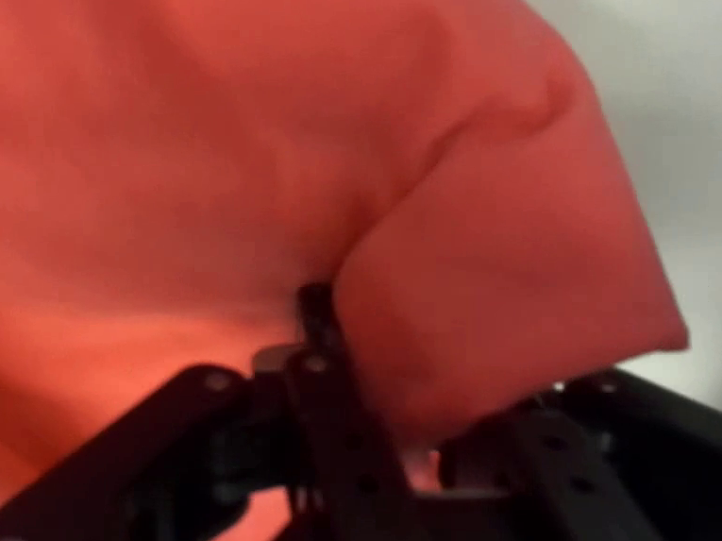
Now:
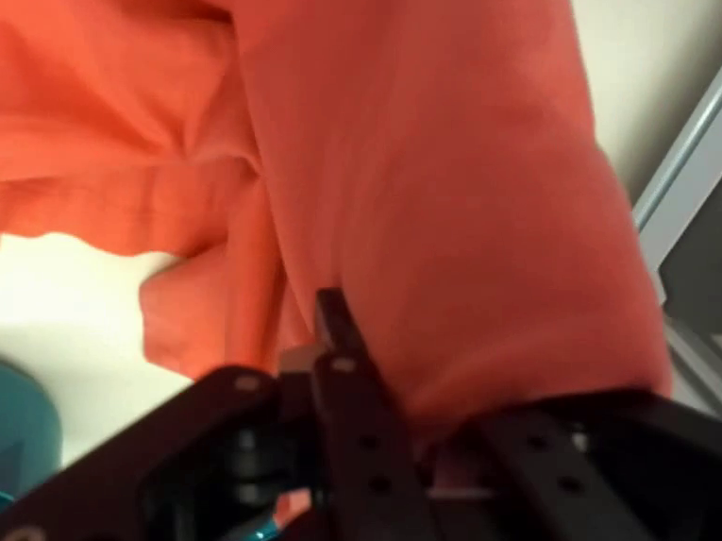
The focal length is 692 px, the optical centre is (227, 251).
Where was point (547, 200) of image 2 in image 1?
moved
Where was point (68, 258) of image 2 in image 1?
out of view
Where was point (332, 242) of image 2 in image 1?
moved
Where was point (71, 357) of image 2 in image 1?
out of view
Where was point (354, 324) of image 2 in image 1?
on the gripper
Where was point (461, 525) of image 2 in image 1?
on the gripper
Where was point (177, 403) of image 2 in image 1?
on the gripper
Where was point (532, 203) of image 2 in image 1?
moved
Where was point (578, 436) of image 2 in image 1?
on the gripper
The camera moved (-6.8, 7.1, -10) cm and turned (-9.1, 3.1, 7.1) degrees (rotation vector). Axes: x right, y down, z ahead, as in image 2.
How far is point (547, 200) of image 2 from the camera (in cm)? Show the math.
Match in image 1: it moved, so can't triangulate
Estimated depth ~ 12.4 cm
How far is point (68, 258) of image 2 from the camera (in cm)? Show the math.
Match in image 1: out of view, so can't triangulate
Estimated depth ~ 32.4 cm
